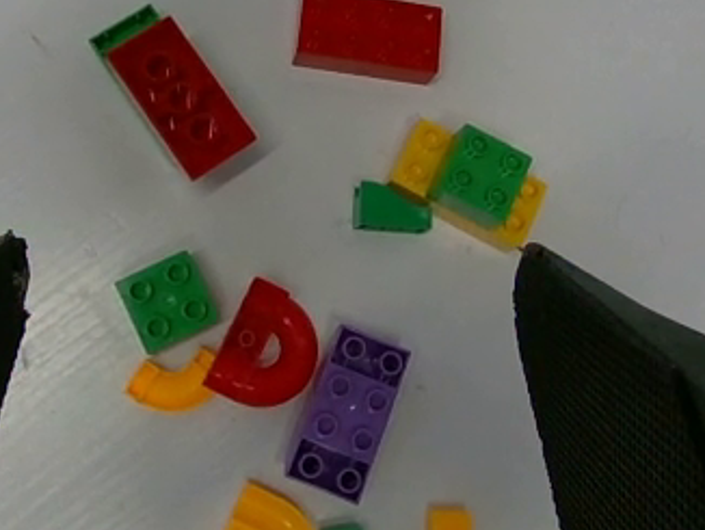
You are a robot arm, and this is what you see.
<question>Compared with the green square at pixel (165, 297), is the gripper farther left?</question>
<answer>No</answer>
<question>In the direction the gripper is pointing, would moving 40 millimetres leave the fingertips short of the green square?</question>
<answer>Yes</answer>
